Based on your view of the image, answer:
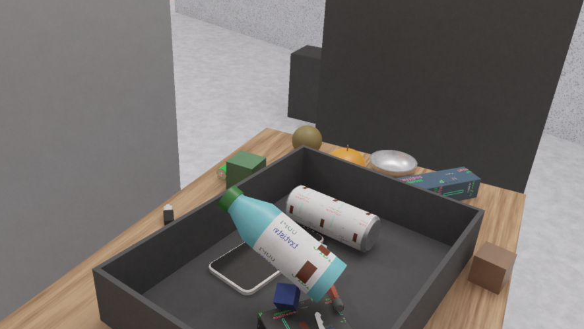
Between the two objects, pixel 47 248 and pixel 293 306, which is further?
pixel 47 248

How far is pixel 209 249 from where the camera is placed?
0.713m

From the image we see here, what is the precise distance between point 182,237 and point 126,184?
49.0cm

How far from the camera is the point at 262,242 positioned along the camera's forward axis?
0.557 metres

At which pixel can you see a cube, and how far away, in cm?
[286,296], 57.0 cm

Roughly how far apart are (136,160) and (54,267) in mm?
268

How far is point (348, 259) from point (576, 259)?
1840 millimetres

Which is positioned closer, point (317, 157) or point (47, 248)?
point (317, 157)

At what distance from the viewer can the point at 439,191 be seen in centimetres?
83.5

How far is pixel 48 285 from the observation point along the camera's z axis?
969mm

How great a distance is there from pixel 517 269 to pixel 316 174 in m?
1.557

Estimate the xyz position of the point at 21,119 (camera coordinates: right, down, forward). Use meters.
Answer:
(-0.429, -0.072, 0.825)

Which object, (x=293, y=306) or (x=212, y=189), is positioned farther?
(x=212, y=189)

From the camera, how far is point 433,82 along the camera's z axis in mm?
1189

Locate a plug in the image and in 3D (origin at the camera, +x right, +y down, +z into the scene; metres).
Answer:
(168, 215), at (-0.181, 0.074, 0.765)

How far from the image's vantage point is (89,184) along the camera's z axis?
999 mm

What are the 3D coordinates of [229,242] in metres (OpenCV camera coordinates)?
(-0.088, 0.109, 0.729)

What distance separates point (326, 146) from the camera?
101.9cm

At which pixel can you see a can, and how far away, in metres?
(333, 218), 0.716 metres

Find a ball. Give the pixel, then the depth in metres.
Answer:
[307,137], 0.944 metres

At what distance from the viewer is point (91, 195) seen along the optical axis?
3.319ft
